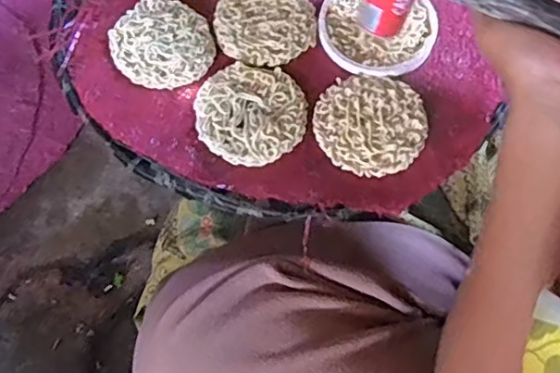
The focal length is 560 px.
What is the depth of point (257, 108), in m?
0.384
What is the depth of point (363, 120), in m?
0.380
